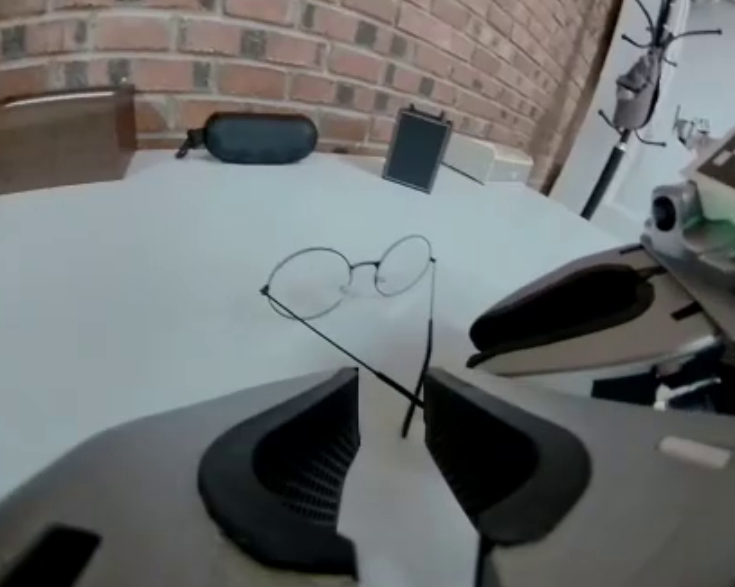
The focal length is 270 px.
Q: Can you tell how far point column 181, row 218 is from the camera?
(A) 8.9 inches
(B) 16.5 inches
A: A
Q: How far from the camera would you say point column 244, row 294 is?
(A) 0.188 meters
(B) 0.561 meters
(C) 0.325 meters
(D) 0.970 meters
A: A
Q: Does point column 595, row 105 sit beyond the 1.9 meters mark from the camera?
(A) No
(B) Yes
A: A
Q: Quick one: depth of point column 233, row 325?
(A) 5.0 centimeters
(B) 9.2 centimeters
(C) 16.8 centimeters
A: C
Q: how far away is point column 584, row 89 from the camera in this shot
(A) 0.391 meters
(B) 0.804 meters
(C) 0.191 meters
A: B
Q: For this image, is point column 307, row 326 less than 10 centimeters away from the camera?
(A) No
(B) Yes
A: A
